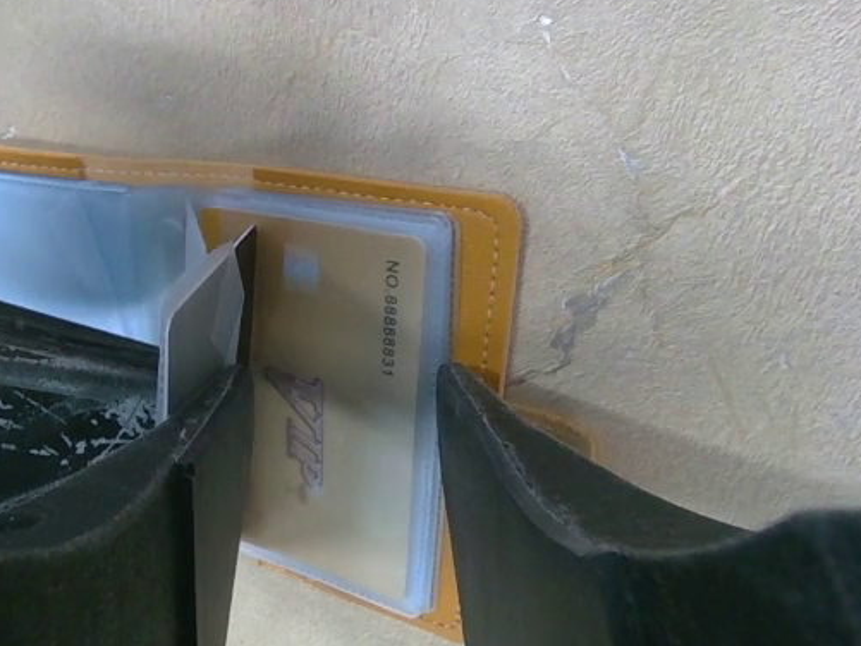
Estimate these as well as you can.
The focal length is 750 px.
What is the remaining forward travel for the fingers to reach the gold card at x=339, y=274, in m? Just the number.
0.022
